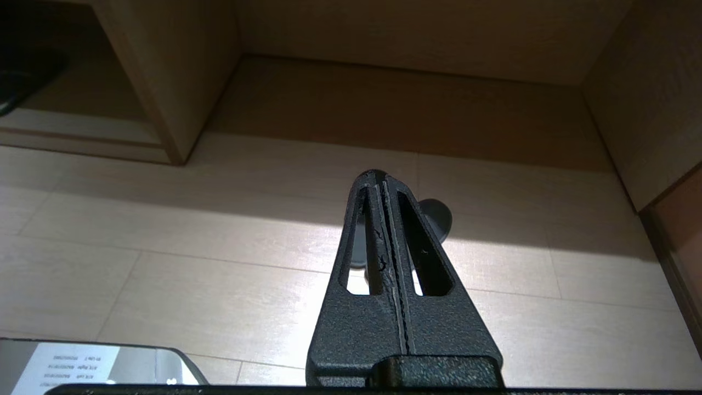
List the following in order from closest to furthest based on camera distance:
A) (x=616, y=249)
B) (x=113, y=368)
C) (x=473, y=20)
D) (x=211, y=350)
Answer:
(x=113, y=368)
(x=211, y=350)
(x=616, y=249)
(x=473, y=20)

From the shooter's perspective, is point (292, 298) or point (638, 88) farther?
point (638, 88)

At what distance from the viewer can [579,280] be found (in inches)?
30.50

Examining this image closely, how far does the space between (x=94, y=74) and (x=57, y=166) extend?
11.78 inches

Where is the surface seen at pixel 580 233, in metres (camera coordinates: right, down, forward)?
(0.551, 0.088, 0.846)

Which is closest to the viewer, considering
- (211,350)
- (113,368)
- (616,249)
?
(113,368)

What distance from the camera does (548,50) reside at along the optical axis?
1.093 m

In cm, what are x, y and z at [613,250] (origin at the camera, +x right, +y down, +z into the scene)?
(61.3, 12.4, 82.0)

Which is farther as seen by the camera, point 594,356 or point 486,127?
point 486,127

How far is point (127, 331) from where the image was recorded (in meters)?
0.676

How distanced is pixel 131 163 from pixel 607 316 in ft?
3.872

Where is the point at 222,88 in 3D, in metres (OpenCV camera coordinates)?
(-0.405, -0.341, 1.103)

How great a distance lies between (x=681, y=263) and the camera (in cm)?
76.2

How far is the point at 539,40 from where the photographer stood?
1.072m

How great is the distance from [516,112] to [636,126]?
0.307m

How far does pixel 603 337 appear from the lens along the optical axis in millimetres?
703

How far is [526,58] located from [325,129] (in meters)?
0.688

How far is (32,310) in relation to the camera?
27.25 inches

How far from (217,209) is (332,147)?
1.130ft

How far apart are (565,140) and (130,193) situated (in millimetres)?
1199

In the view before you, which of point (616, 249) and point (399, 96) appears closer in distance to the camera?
point (616, 249)

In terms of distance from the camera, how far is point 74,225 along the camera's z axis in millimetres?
810

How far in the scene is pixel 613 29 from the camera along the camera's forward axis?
1.020 m
